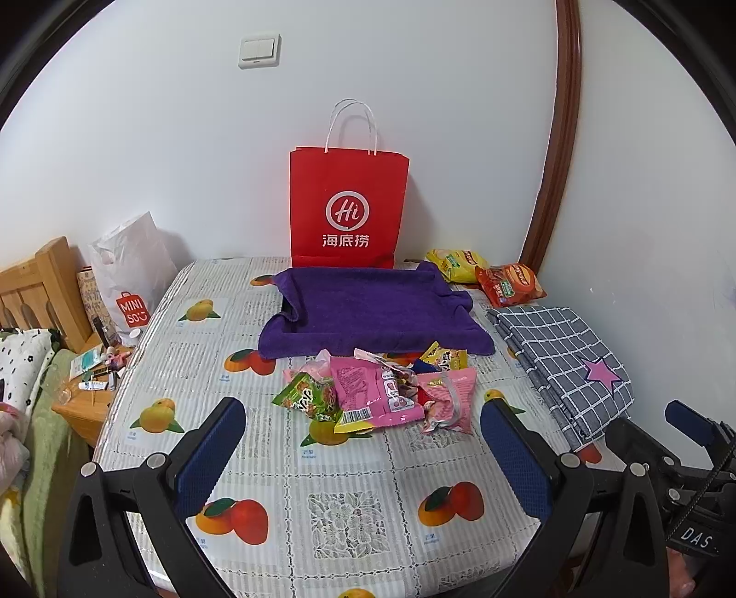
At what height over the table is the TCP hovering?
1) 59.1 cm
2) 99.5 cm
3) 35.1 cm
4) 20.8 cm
4
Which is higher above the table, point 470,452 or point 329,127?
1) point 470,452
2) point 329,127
2
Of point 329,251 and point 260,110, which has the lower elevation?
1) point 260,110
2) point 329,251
2
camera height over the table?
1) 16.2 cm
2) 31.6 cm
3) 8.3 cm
2
